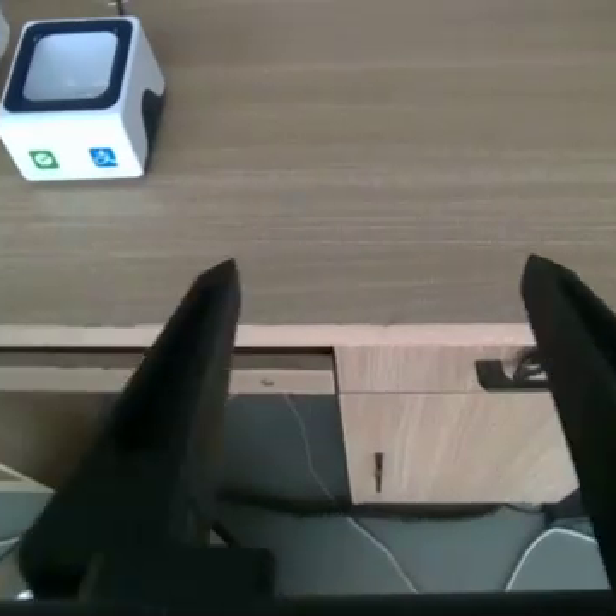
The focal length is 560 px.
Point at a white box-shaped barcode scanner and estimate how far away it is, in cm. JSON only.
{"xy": [77, 110], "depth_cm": 39.5}
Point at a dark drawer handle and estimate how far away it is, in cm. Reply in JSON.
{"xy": [514, 370], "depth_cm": 43.6}
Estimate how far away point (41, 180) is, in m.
0.428
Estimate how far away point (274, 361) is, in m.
0.448
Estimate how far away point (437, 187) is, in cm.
43.1
